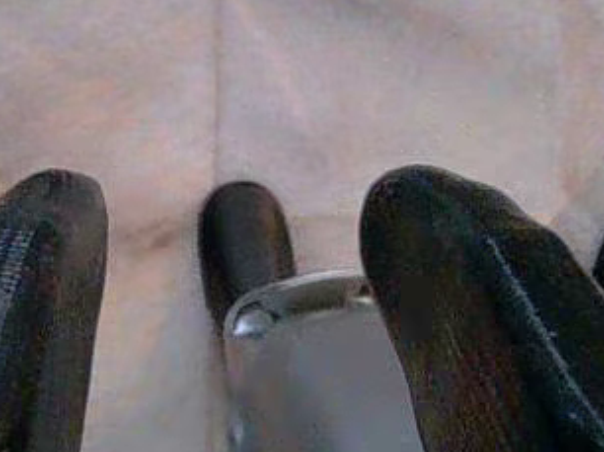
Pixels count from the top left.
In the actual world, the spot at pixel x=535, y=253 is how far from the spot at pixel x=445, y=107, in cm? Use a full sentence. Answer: The vector from the spot at pixel x=535, y=253 to the spot at pixel x=445, y=107 has a length of 57.9 centimeters.
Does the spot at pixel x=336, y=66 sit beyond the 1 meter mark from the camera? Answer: nope
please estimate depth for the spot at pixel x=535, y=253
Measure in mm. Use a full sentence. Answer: From the viewpoint of this photo, the spot at pixel x=535, y=253 is 77 millimeters away.
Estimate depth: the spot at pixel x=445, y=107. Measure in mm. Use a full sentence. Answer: The estimated depth of the spot at pixel x=445, y=107 from the camera is 641 millimeters.
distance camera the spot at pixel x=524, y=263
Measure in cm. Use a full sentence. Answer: Measured from the camera, the spot at pixel x=524, y=263 is 7.5 centimeters away.
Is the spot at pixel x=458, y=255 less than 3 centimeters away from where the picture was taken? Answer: nope
